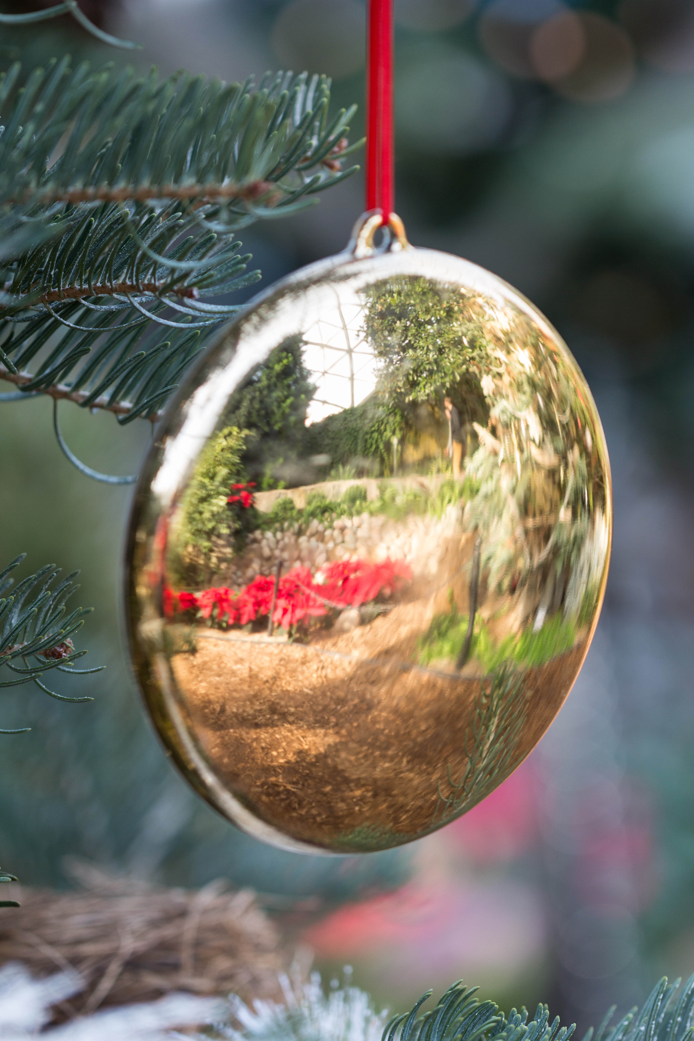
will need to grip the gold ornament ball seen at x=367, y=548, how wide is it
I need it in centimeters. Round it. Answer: Just about 9 cm.
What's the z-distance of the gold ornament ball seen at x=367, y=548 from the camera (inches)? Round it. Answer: I'd estimate 6 in.
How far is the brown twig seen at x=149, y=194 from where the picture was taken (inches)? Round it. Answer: Its depth is about 5 in.
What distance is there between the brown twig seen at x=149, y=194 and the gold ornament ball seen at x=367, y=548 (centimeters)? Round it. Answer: Close to 5 cm.
